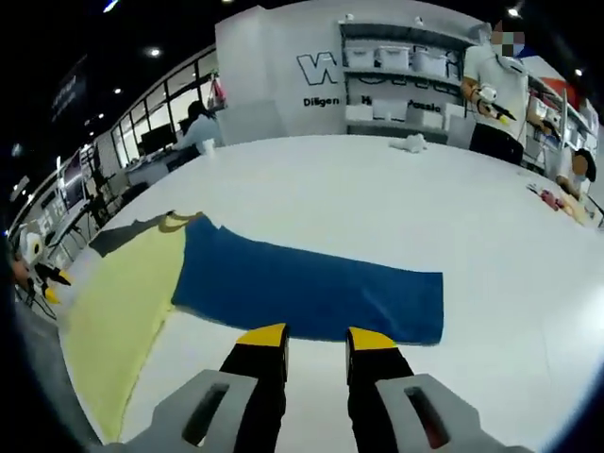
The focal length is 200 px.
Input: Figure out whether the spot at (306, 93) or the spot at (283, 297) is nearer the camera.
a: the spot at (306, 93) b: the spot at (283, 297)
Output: b
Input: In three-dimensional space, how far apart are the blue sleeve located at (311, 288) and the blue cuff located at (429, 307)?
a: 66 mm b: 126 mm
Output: b
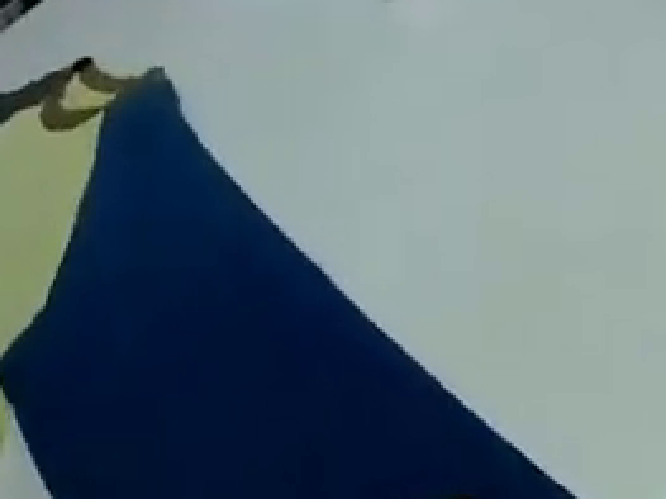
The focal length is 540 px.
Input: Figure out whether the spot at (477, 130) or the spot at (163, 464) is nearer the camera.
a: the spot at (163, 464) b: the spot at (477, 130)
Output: a
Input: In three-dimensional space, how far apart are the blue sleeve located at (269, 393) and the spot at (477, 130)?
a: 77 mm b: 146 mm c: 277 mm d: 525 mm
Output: b
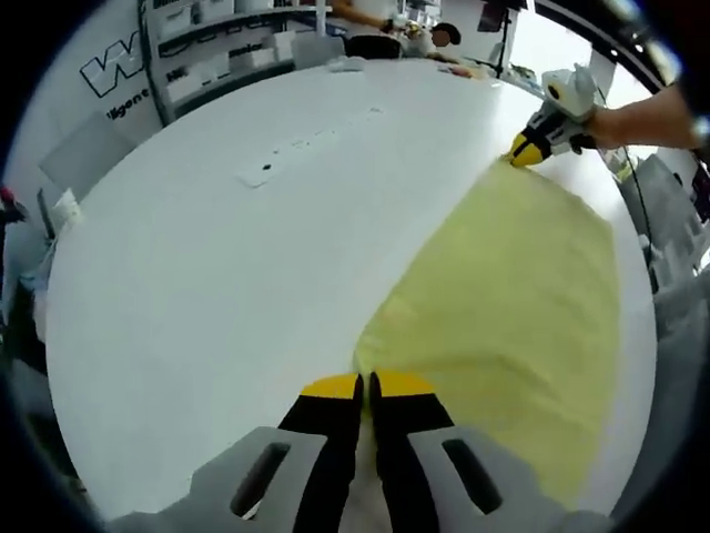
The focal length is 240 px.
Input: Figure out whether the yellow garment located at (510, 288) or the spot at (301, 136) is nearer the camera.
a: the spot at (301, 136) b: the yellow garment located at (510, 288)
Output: b
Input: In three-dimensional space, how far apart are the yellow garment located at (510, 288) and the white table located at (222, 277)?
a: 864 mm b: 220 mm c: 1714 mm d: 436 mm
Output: b
